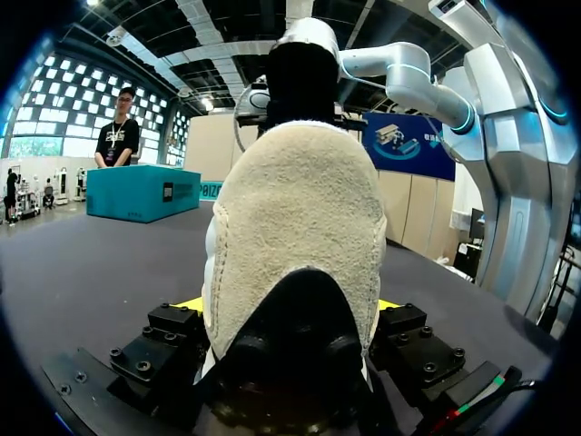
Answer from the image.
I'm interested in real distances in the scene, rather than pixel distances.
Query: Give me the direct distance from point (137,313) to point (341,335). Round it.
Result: ~15 cm
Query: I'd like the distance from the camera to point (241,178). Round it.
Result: ~6 cm
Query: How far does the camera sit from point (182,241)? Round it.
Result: ~30 cm
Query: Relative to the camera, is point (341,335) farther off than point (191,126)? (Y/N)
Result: N
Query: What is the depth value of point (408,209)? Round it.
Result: ~215 cm
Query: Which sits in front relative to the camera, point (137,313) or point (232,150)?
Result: point (137,313)
